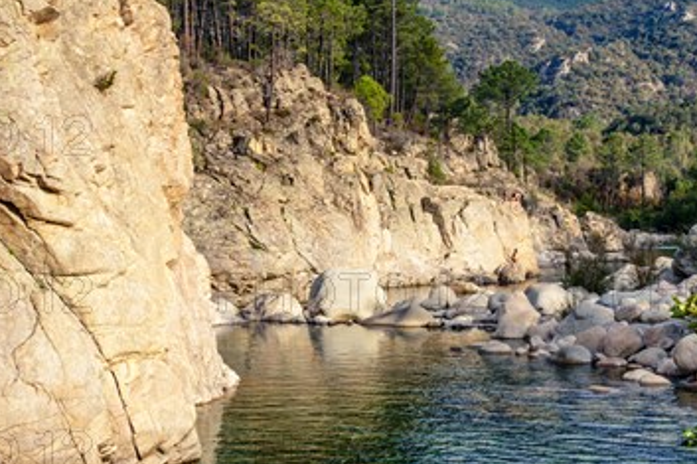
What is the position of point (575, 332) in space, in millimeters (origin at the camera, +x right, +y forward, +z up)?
(11136, 48151, -4942)

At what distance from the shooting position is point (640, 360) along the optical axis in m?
42.1

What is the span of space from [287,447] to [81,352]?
27.2ft

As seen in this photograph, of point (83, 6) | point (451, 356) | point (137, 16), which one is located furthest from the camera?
point (451, 356)

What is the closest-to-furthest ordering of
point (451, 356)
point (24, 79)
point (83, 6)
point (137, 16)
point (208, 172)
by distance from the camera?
point (24, 79) → point (83, 6) → point (137, 16) → point (451, 356) → point (208, 172)

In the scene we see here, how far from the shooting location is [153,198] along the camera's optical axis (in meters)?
28.4

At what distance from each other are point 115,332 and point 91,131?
4.97 metres

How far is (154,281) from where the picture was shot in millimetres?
26007

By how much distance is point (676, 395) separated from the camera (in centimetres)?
3582

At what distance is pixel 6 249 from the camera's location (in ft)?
71.4

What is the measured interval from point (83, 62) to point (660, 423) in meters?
20.4

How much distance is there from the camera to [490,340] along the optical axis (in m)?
51.6

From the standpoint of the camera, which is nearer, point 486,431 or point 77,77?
point 77,77

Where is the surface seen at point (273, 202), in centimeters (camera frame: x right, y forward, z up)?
(-563, 7510, 225)

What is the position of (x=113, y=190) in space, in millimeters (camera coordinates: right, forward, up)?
(-5952, 25529, 1065)

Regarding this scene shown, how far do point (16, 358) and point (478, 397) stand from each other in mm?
19274

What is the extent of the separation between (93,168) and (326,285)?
40.8m

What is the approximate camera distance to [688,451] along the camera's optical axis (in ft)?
88.5

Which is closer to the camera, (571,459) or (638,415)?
(571,459)

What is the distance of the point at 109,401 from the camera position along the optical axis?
75.4ft

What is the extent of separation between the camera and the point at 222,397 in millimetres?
36145

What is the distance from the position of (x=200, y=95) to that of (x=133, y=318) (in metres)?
56.2
